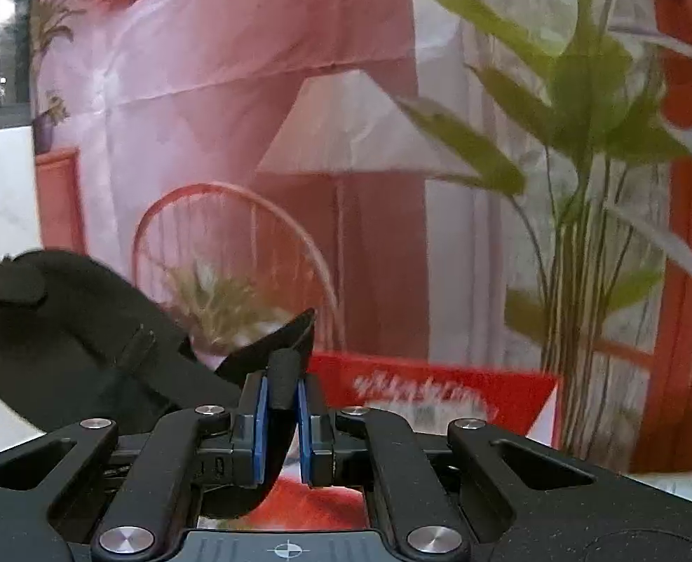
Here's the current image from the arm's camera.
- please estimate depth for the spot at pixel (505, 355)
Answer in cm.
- 63.1 centimeters.
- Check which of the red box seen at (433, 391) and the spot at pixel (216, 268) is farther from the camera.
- The spot at pixel (216, 268).
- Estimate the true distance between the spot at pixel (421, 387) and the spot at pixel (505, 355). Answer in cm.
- 15.7 centimeters.
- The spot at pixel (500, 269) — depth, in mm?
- 604 millimeters.
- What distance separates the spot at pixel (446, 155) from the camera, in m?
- 0.588 meters.
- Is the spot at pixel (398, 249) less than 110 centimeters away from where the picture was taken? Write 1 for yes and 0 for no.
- 1
